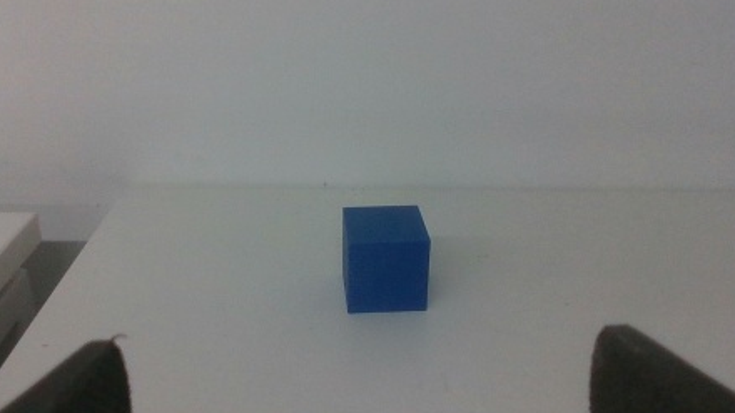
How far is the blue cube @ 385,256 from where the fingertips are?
That's about 12.8 in.
